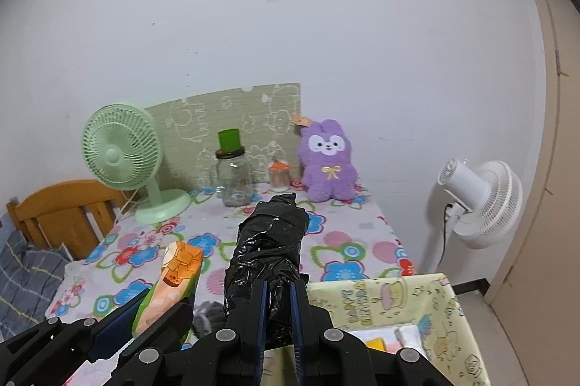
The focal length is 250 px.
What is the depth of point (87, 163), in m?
0.453
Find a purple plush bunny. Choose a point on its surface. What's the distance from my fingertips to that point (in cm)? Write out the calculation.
Where the fingertips would meet: pixel (279, 293), depth ≈ 12.9 cm
Purple plush bunny: pixel (325, 147), depth ≈ 57.0 cm
Ahead = object depth − fingertip depth = 57.0 − 12.9 = 44.1 cm
Right of the fingertips ≈ 11.4 cm
Down from the fingertips ≈ -22.7 cm
Distance = √(ahead² + right² + down²) = √(44.1² + 11.4² + (-22.7)²) = 50.9 cm
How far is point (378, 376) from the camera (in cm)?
6.3
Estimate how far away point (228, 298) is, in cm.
12.9
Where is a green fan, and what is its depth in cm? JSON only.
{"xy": [120, 143], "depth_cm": 42.3}
